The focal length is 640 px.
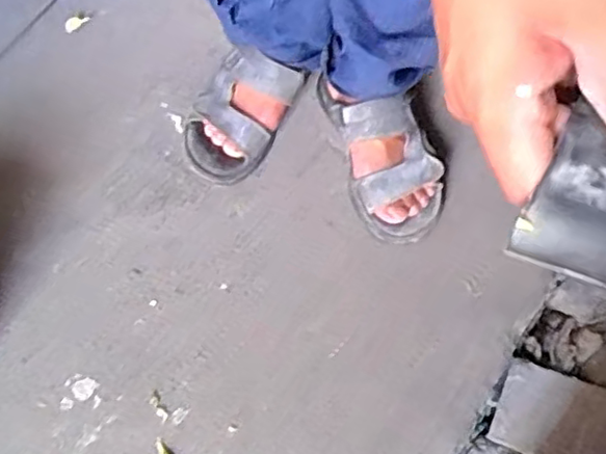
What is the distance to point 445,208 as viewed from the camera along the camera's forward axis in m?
0.75

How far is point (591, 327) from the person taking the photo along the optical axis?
2.494ft

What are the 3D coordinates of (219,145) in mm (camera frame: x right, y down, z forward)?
(-98, -94, 748)

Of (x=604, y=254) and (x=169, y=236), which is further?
(x=169, y=236)

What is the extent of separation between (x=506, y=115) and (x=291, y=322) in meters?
0.50

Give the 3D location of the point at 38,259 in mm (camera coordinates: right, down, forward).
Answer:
(-300, 36, 702)

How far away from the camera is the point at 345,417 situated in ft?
2.18

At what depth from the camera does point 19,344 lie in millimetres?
667

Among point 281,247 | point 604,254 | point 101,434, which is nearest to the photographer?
point 604,254

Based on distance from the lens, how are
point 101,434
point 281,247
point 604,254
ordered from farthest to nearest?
point 281,247 → point 101,434 → point 604,254

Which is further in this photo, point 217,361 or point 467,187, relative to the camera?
point 467,187

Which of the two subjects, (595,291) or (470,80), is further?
(595,291)

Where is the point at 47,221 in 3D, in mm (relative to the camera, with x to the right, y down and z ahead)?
(-300, -6, 728)

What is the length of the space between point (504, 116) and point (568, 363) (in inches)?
23.45

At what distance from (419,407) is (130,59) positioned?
566mm

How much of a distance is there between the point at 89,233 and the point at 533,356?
1.753ft

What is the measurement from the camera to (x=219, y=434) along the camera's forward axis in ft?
2.12

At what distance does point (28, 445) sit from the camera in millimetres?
633

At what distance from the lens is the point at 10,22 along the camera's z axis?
813 mm

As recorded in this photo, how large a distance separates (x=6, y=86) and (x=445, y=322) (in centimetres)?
62.0

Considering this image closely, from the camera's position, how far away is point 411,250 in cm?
73.5

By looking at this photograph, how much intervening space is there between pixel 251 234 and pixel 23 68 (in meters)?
0.38

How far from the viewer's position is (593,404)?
722 mm
